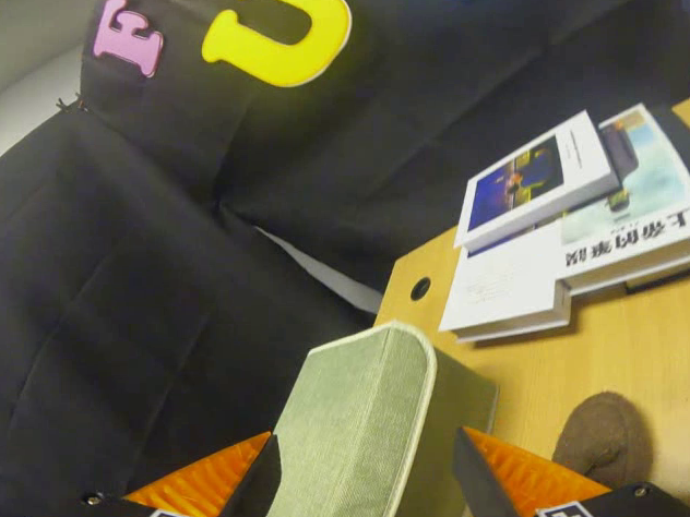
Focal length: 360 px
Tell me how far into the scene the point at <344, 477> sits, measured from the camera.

The point at <344, 477> sits 0.233 meters from the camera.

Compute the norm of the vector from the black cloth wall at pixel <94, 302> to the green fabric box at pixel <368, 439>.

The distance separating the black cloth wall at pixel <94, 302> and the green fabric box at pixel <368, 439> is roughly 0.935 meters.

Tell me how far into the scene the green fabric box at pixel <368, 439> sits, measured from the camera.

In camera coordinates, the green fabric box at pixel <368, 439> has a depth of 0.258 meters.

